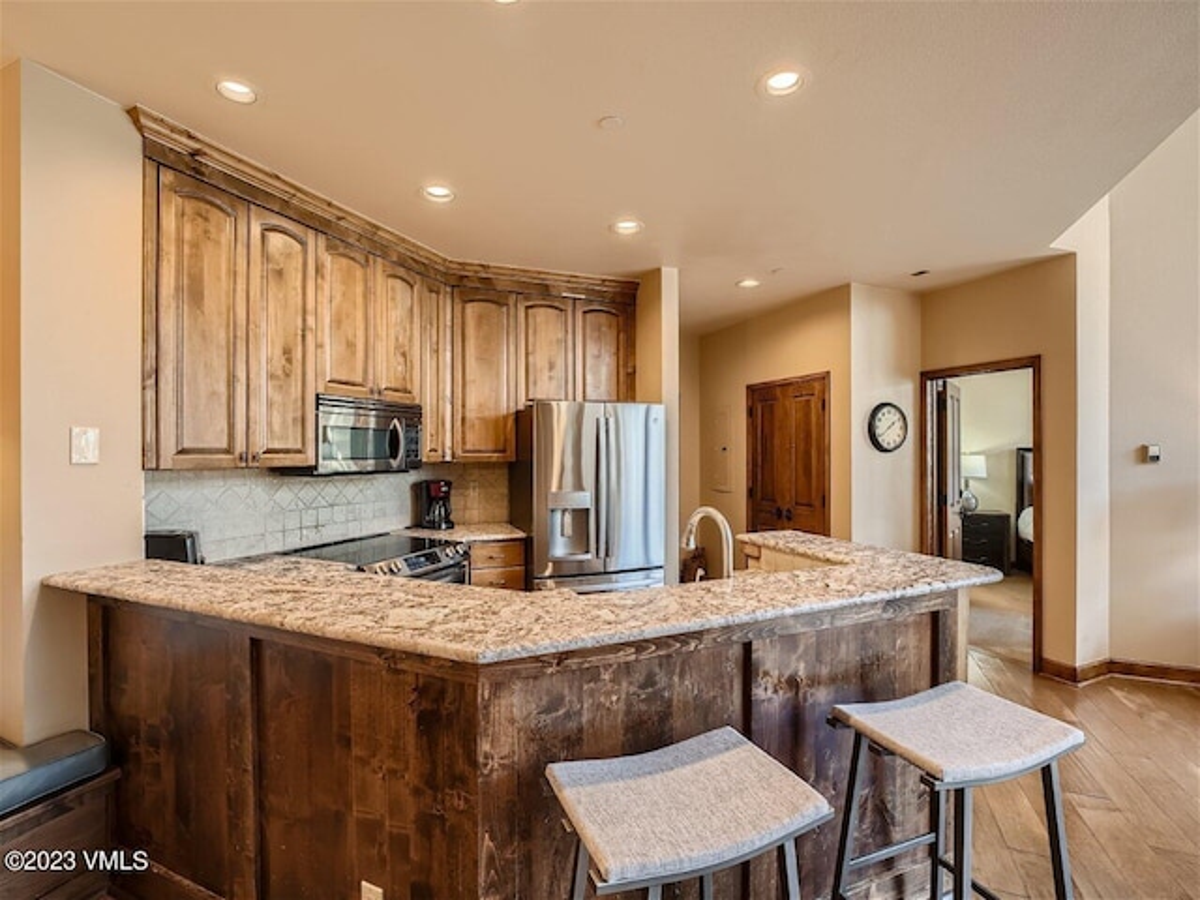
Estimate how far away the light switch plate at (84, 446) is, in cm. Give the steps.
Edges: (84, 426), (84, 465)
Physical size ≈ 12.6 cm
Size in pixels = 465 − 426 = 39 px
Focal length ≈ 590 px
Distance = focal length × physical size / size in pixels = 590 × 12.6 / 39 = 190.6 cm
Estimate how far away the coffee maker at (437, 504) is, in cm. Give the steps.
Edges: (435, 479), (435, 529)
Physical size ≈ 33.4 cm
Size in pixels = 529 − 479 = 50 px
Distance = focal length × physical size / size in pixels = 590 × 33.4 / 50 = 394.1 cm
